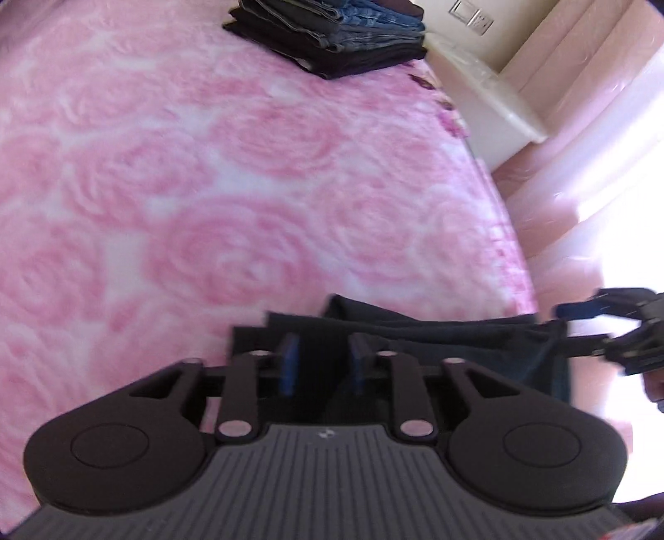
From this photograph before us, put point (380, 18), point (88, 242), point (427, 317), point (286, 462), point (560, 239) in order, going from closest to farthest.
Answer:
point (286, 462) → point (88, 242) → point (427, 317) → point (380, 18) → point (560, 239)

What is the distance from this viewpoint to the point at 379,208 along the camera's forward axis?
276mm

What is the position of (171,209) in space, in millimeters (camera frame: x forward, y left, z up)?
(200, 114, 42)

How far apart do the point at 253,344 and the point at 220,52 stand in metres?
0.36

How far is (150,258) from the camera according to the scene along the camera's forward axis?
0.591ft

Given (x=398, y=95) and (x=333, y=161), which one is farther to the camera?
(x=398, y=95)

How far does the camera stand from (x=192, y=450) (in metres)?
0.05

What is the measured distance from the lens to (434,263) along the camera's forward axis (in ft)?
0.89

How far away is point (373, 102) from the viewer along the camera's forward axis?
36.7cm

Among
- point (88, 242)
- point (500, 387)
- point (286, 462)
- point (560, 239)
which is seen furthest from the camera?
point (560, 239)

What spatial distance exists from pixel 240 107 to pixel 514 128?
30.47 inches

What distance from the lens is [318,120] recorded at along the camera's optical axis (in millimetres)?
303

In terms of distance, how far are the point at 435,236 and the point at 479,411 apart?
0.24 m

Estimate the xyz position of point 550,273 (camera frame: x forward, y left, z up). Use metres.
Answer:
(0.805, -0.705, -0.019)

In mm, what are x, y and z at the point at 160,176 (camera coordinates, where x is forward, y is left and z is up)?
(207, 130, 70)

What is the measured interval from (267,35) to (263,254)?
34.5 centimetres

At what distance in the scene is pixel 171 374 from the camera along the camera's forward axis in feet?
0.27

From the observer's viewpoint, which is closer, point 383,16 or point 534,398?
point 534,398

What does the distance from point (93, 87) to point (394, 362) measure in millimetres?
374

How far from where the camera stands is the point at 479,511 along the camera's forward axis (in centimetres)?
3.6

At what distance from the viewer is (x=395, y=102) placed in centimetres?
39.0

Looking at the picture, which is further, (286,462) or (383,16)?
(383,16)

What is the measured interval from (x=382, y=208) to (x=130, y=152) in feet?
0.75
